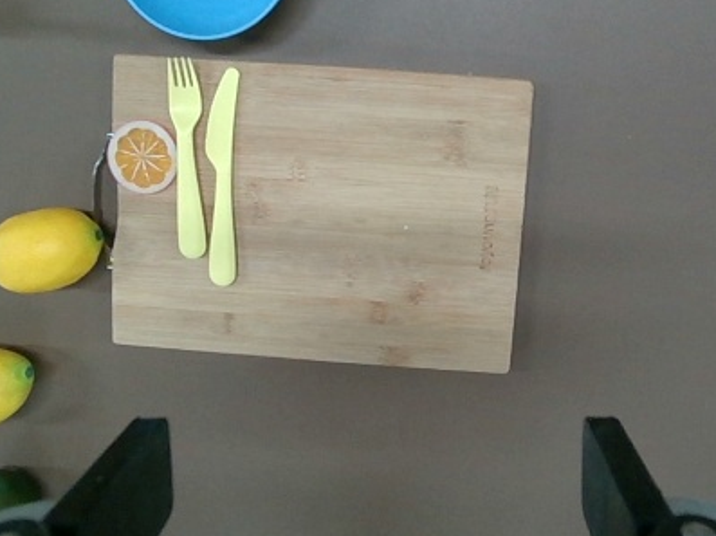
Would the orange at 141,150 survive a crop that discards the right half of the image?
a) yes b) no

a) yes

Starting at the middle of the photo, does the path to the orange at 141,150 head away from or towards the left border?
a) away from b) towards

b) towards

